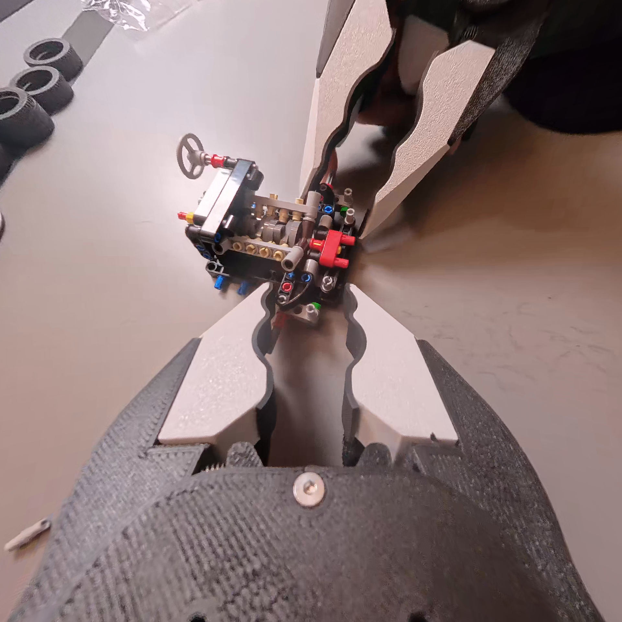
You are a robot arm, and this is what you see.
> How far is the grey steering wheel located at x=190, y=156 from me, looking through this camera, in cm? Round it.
15 cm, roughly.
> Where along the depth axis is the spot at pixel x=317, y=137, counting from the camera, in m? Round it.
The depth is 0.15 m.
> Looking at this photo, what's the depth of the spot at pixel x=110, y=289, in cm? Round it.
Maybe 17 cm.
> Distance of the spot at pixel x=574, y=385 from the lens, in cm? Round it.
Looks like 15 cm.
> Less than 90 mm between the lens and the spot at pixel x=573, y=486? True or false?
false
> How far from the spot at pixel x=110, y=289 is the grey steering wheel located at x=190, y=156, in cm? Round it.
I'd say 10 cm.
